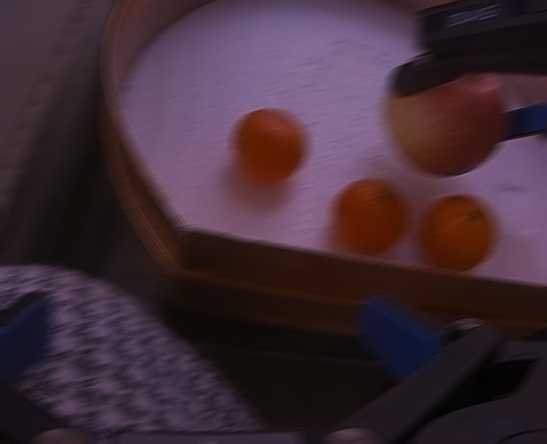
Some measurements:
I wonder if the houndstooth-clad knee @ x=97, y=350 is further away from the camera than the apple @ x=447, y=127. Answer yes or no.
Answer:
No.
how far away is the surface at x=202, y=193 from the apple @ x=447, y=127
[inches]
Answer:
6 inches
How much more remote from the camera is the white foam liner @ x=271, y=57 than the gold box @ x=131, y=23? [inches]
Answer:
Approximately 3 inches.
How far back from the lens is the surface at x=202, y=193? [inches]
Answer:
Close to 12 inches.
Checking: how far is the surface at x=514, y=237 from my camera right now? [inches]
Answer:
Estimated at 13 inches.
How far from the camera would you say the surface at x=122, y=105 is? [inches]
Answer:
Depth: 12 inches.
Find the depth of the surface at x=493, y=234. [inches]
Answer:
About 11 inches from the camera.
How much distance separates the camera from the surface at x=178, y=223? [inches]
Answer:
It's 8 inches away.
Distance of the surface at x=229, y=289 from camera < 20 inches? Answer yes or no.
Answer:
Yes.
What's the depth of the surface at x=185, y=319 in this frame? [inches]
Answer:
Roughly 11 inches.
